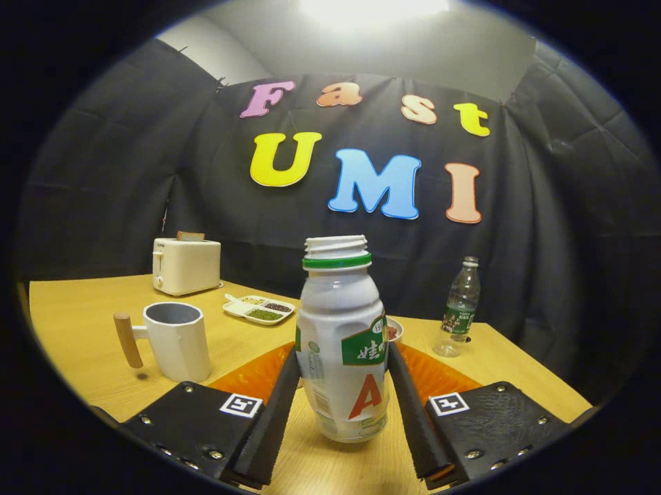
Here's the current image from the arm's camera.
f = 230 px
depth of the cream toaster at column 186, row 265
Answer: 23.0 inches
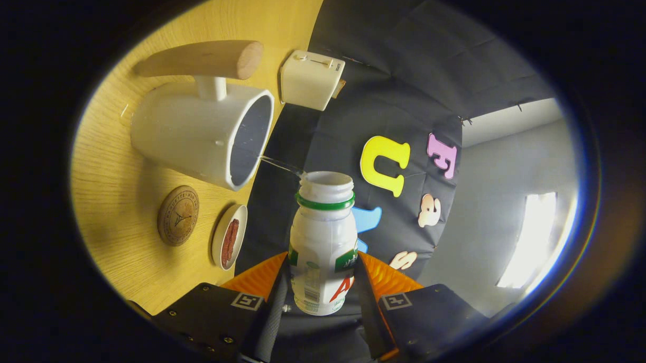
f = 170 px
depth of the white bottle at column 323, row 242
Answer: 4.0 inches
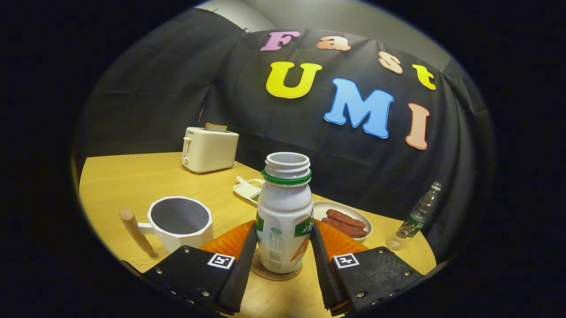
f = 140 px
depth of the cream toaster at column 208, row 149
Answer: 19.8 inches
